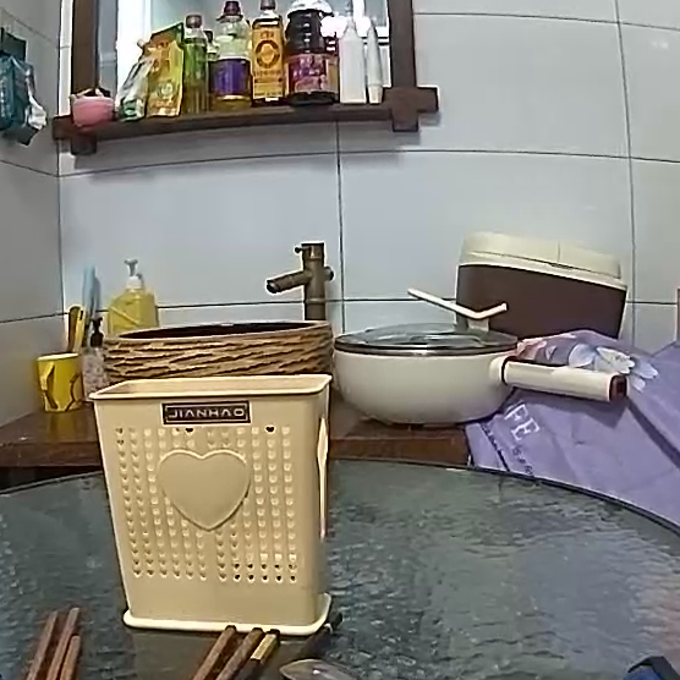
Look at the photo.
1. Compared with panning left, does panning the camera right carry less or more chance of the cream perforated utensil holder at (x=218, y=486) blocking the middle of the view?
Less
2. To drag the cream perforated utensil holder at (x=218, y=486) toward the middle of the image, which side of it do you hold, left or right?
Right
